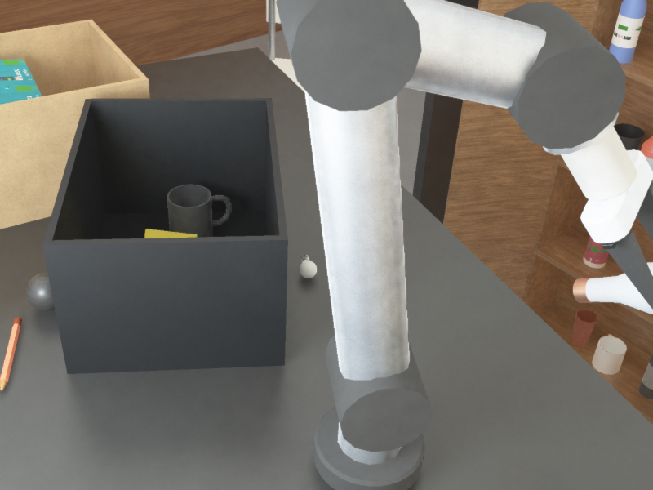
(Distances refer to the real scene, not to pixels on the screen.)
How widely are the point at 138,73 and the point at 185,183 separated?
0.671 feet

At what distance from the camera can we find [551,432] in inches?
42.68

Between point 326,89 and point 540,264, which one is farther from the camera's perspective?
point 540,264

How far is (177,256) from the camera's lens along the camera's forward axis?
3.374 feet

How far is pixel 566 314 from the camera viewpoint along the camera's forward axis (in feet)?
8.916

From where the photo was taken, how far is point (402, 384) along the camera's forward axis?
0.892m

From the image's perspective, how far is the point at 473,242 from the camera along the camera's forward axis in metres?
2.402

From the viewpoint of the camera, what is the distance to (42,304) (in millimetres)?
1199

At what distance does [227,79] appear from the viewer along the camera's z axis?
1910 mm

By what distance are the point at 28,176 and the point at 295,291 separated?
19.42 inches

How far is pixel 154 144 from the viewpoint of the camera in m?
1.368

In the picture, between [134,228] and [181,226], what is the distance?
118mm

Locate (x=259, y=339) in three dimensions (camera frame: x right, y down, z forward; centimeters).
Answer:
(-9.3, 13.0, 112.6)

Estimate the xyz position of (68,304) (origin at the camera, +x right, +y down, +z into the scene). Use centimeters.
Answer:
(-33.3, 7.6, 105.5)

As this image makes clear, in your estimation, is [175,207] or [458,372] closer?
[458,372]

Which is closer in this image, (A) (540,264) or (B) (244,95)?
(B) (244,95)

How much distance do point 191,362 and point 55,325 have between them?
0.227 meters
